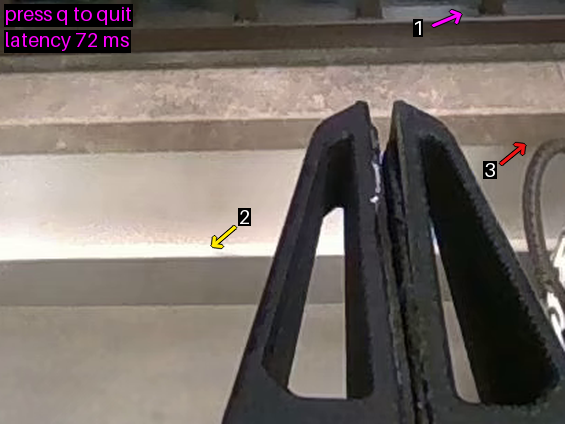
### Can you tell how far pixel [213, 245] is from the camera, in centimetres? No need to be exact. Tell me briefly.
Roughly 103 cm.

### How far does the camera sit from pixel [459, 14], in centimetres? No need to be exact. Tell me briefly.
It's 92 cm away.

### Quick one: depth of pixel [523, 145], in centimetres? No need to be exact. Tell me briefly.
It's 90 cm away.

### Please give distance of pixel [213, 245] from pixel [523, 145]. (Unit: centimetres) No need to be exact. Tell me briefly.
I get 36 cm.

